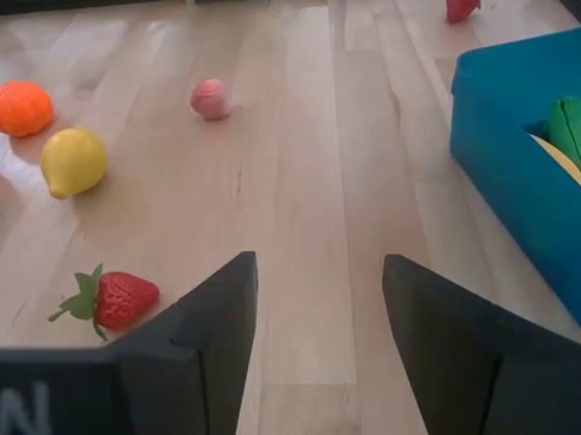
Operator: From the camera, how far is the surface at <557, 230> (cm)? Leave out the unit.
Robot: 20.0
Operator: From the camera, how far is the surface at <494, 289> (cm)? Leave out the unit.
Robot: 22.0
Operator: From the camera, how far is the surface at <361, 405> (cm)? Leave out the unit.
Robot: 18.8
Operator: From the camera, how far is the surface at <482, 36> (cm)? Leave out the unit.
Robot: 38.9
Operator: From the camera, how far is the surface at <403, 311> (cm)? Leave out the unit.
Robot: 9.3
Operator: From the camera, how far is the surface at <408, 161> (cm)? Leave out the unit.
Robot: 28.9
